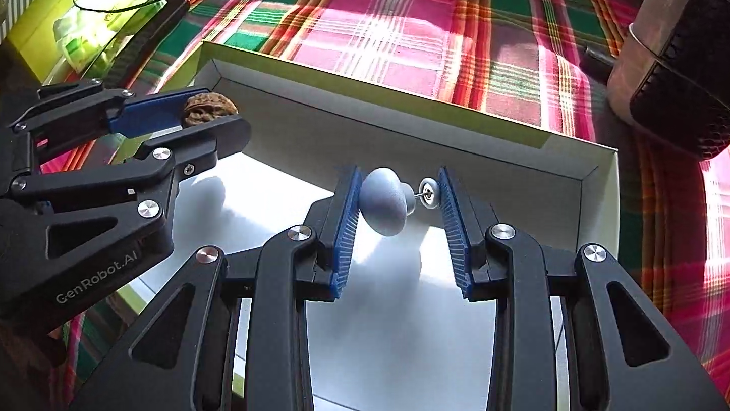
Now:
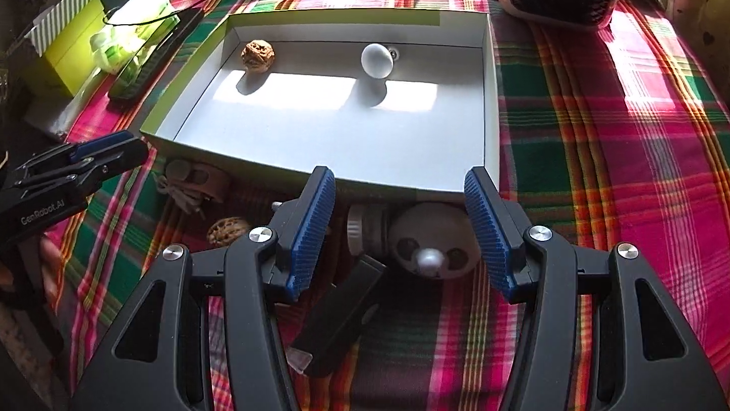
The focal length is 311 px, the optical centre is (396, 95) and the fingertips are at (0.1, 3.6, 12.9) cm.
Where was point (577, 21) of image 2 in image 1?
[687, 148]
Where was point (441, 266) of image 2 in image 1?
out of view
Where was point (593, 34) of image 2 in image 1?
[693, 161]
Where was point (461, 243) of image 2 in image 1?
out of view
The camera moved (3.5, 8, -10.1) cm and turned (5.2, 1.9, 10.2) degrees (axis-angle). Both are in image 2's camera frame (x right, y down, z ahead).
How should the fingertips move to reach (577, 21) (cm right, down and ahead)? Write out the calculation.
Match in image 1: (687, 148)
Lens distortion: too large to triangulate
Estimated depth ≈ 24.1 cm
Right of the camera ≈ 16.4 cm
Down from the camera ≈ -6.7 cm
Offset = (right, down, depth) − fingertips = (16.4, -6.7, 24.1) − (0.1, 3.6, 12.9) = (16.3, -10.3, 11.2) cm
If I closed now, would that point be between the fingertips? no
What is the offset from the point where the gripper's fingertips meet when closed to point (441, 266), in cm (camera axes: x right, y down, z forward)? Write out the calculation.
Match in image 1: out of view, so can't triangulate
Estimated depth ≈ 12.4 cm
Right of the camera ≈ 2.0 cm
Down from the camera ≈ 7.7 cm
Offset = (right, down, depth) − fingertips = (2.0, 7.7, 12.4) − (0.1, 3.6, 12.9) = (1.9, 4.1, -0.5) cm
If I closed now, would that point be between the fingertips? no
